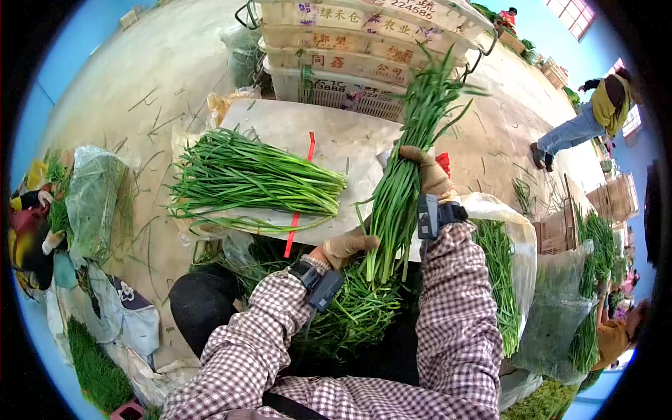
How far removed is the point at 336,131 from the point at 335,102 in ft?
0.850

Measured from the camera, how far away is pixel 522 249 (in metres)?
0.540

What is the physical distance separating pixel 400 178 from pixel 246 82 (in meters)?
0.968

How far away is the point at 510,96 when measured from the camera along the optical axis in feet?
4.600

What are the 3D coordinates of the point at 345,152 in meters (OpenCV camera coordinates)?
(0.029, -0.171, 0.570)

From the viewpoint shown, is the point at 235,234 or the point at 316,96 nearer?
the point at 235,234

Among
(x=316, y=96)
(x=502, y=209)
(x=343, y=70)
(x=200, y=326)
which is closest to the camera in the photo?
(x=200, y=326)

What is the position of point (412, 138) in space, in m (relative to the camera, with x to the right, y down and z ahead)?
(0.143, -0.143, 0.362)

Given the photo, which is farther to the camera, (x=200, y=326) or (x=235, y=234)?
(x=235, y=234)

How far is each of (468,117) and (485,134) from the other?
17.3 cm

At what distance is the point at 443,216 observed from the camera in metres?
0.317

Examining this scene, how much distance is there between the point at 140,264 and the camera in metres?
0.700

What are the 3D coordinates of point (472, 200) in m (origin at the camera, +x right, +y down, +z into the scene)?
(0.387, -0.042, 0.516)

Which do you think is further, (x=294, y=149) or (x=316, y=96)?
(x=316, y=96)

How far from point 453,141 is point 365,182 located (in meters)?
0.841

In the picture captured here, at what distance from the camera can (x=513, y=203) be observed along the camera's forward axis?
1.037 meters

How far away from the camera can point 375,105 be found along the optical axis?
2.455ft

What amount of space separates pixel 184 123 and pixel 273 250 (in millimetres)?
908

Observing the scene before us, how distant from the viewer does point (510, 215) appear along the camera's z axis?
0.504 metres

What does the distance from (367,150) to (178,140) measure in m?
0.684

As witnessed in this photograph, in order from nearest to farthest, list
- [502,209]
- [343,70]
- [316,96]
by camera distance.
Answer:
[502,209] → [343,70] → [316,96]

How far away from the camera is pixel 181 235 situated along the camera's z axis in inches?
29.70

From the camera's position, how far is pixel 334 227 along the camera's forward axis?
510 millimetres
